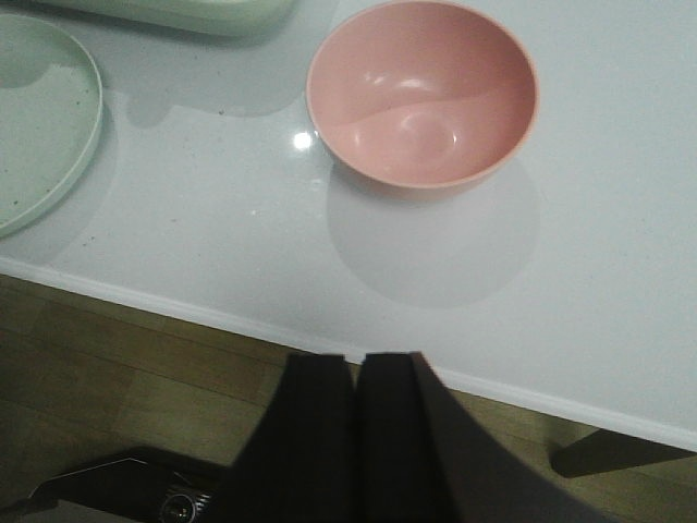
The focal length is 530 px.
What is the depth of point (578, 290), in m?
0.325
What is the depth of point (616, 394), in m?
0.300
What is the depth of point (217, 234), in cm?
34.5
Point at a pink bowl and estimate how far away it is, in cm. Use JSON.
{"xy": [422, 94], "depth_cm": 36.8}
